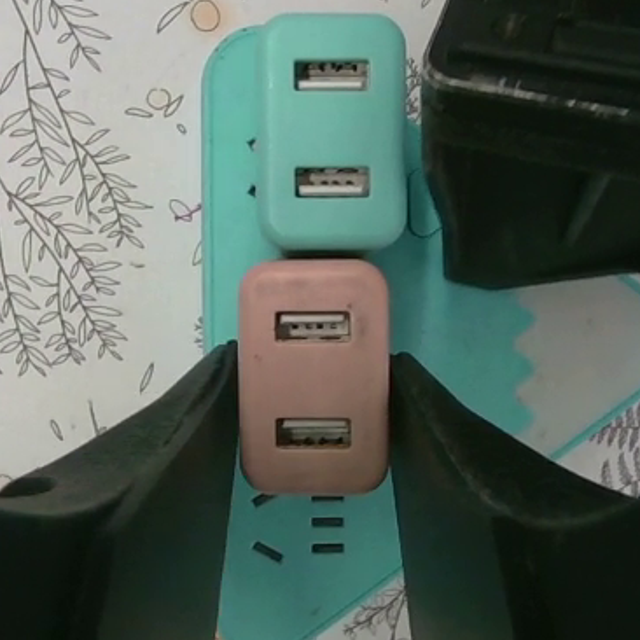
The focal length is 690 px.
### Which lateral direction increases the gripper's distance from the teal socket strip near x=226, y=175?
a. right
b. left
a. right

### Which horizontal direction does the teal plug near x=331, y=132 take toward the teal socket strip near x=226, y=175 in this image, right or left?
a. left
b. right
a. left

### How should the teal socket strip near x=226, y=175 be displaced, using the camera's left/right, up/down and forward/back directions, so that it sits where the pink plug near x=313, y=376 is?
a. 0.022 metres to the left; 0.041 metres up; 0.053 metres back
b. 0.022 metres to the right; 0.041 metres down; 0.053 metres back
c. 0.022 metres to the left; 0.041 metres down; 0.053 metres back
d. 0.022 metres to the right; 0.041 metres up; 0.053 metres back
b. 0.022 metres to the right; 0.041 metres down; 0.053 metres back

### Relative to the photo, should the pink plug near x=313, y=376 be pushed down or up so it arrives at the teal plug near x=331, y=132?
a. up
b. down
a. up

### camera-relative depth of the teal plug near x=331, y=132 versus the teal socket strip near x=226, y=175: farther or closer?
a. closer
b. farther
a. closer

